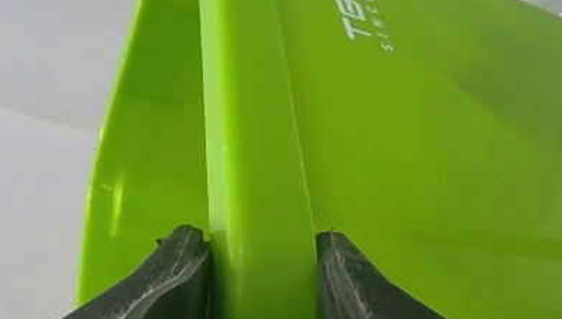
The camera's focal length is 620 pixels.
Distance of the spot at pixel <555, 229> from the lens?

187 millimeters

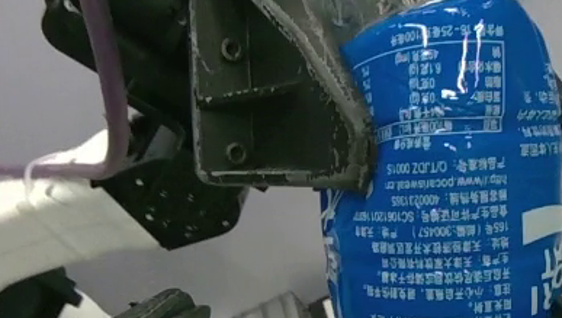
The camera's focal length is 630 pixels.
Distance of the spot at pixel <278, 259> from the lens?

847 millimeters

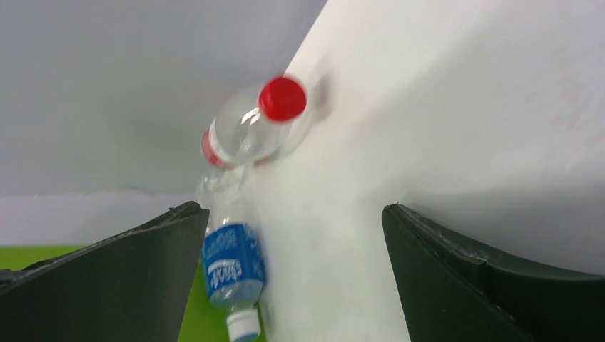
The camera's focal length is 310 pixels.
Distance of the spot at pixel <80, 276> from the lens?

65 millimeters

